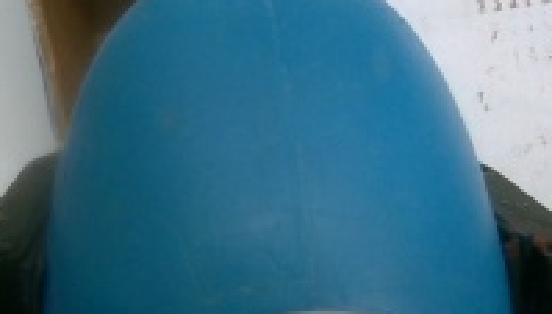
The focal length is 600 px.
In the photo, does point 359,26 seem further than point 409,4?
No

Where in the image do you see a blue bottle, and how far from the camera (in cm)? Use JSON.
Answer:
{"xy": [273, 220], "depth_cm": 7.0}

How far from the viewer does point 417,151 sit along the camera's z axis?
8.0cm

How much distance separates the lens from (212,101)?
0.076 m

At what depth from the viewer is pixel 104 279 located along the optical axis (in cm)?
7.0

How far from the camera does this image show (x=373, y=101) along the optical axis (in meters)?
0.081

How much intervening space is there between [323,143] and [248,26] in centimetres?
2.0

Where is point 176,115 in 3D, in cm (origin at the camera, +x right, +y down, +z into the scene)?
(-1.3, -0.5, 7.6)

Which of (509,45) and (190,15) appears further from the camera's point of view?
(509,45)

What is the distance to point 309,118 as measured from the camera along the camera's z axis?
0.250 ft

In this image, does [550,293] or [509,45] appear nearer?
[550,293]

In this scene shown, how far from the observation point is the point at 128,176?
0.074 m

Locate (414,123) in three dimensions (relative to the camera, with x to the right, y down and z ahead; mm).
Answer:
(18, -4, 83)

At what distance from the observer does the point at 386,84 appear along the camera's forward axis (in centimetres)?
8.3

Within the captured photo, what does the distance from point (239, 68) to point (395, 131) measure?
2.2cm

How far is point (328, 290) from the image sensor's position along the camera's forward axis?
6.8 centimetres

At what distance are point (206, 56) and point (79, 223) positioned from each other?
2.7cm
